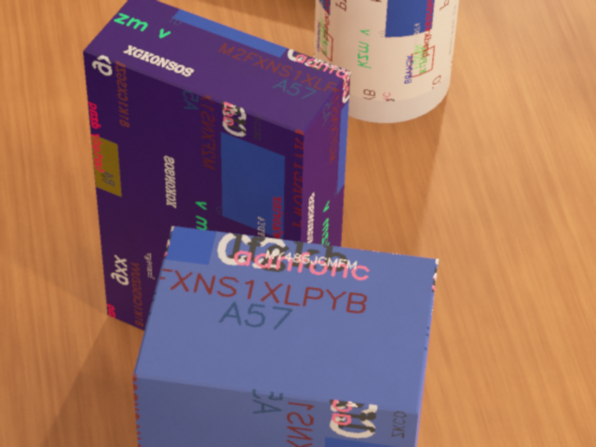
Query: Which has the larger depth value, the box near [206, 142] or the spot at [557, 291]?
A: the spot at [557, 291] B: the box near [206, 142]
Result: A: the spot at [557, 291]
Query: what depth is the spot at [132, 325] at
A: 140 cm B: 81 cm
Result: B: 81 cm
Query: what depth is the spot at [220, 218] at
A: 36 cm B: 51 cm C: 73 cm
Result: C: 73 cm
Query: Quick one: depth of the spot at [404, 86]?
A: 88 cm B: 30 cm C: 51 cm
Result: A: 88 cm
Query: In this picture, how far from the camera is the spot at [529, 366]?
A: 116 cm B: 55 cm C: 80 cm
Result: C: 80 cm
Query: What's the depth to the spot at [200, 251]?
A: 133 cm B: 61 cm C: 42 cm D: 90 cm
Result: B: 61 cm
